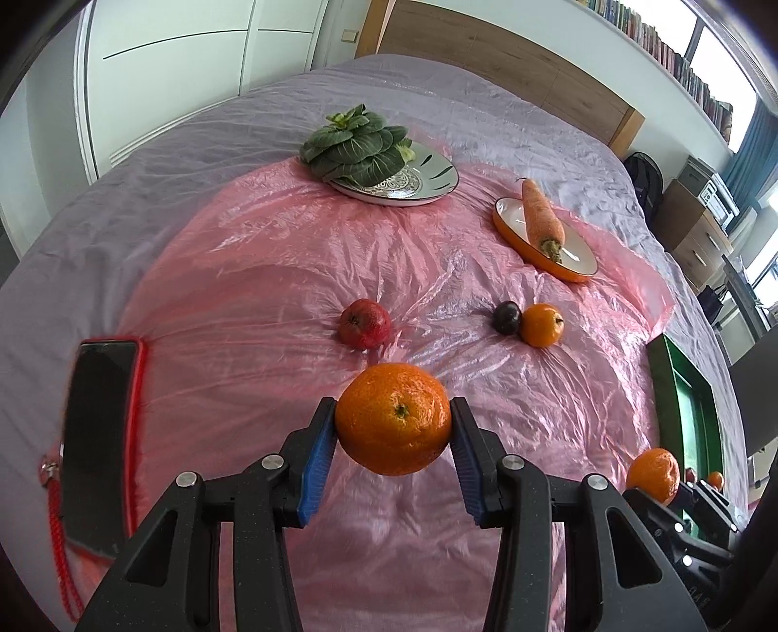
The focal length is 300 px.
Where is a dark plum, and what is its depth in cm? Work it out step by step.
Pixel: (507, 317)
Edges: (504, 335), (509, 300)
Size in the image = √((509 - 504)² + (335 - 300)²) = 35 px
Actual size ≈ 2.9 cm
Depth = focal length · actual size / size in the image = 300 · 2.9 / 35 = 24.9 cm
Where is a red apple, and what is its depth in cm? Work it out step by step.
Pixel: (365, 324)
Edges: (339, 317), (392, 334)
Size in the image = √((392 - 339)² + (334 - 317)²) = 56 px
Actual size ≈ 3.6 cm
Depth = focal length · actual size / size in the image = 300 · 3.6 / 56 = 19.3 cm
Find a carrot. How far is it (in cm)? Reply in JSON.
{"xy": [542, 226], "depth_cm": 31.3}
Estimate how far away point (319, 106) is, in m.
0.45
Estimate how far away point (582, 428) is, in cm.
19.9
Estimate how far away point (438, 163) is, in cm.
38.4
